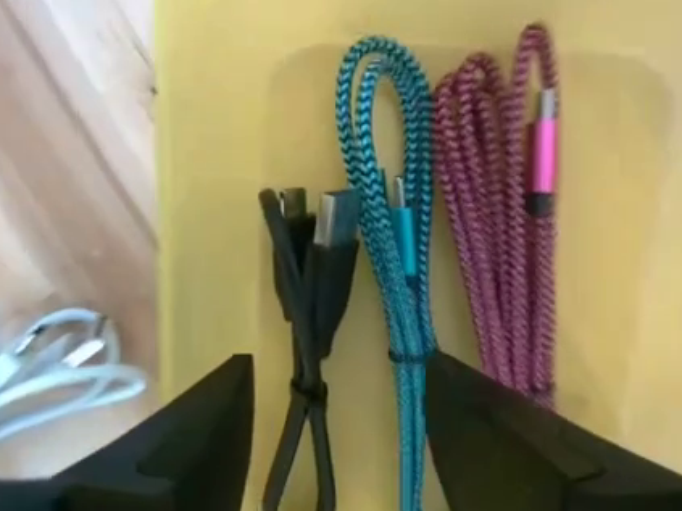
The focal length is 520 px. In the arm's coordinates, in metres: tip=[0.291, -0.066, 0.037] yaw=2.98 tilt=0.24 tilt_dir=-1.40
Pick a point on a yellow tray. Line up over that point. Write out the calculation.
Yellow tray: pixel (671, 318)
Where the gripper would land: (340, 346)
Error right in the image ~ 0.090 m
Error up in the image ~ 0.008 m
Image right, in the arm's axes = (cos(yaw), sin(yaw)) = (cos(2.98), sin(2.98)) = (-0.987, 0.161)
Image up, in the arm's axes = (-sin(yaw), cos(yaw)) = (-0.161, -0.987)
Move = error right * image right + error up * image up = 0.090 * (-0.987, 0.161) + 0.008 * (-0.161, -0.987) = (-0.090, 0.007) m
New position = tip + move = (0.291, -0.066) + (-0.090, 0.007) = (0.201, -0.059) m
Length of the move = sqrt((-0.090)**2 + 0.007**2) = 0.090 m
Lined up already (within 0.02 m)? 0.090 >= 0.02, so no
